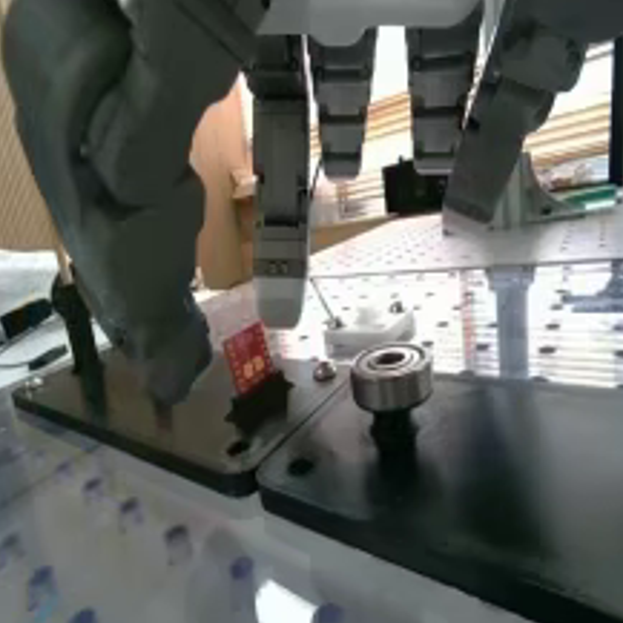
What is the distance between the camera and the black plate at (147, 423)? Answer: 156mm
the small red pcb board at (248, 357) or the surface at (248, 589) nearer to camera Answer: the surface at (248, 589)
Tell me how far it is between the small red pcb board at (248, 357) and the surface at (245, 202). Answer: 3490mm
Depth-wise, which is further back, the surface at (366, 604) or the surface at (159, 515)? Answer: the surface at (159, 515)
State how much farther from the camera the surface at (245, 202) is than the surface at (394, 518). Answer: 3426mm
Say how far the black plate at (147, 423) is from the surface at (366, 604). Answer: 110mm
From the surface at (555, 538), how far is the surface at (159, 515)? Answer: 102mm
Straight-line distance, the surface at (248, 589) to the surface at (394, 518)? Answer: 35mm
